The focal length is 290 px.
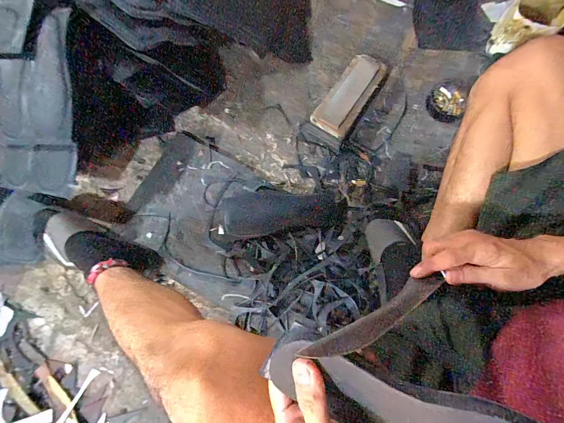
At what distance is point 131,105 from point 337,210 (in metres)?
0.526

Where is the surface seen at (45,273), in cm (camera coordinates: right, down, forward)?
(-49.6, 13.1, 60.6)

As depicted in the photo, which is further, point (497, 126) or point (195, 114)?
point (195, 114)

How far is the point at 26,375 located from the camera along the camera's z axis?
1.926 ft

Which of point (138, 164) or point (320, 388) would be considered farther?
point (138, 164)

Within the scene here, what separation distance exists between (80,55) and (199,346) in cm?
62.5

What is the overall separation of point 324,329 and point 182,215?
38.7 centimetres

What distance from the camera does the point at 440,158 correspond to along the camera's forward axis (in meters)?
0.678

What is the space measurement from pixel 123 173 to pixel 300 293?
0.496 m

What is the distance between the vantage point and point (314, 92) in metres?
0.739

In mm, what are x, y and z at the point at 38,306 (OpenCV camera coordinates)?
(-501, 195, 594)

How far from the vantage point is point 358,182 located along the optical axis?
667mm

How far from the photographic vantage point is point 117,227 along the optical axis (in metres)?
0.645

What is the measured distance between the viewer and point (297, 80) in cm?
73.2

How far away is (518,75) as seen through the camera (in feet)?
1.350

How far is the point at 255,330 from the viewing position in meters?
0.579

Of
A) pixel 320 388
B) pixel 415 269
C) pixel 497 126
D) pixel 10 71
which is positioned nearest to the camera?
pixel 320 388

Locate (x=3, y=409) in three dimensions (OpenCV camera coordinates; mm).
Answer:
(-546, 389, 568)

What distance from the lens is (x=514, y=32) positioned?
2.166 feet

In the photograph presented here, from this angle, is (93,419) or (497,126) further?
(93,419)

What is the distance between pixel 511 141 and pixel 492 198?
8.4 cm

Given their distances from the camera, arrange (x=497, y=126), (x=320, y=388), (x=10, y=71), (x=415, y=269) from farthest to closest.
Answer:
(x=10, y=71), (x=497, y=126), (x=415, y=269), (x=320, y=388)

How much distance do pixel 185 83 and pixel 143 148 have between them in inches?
7.25
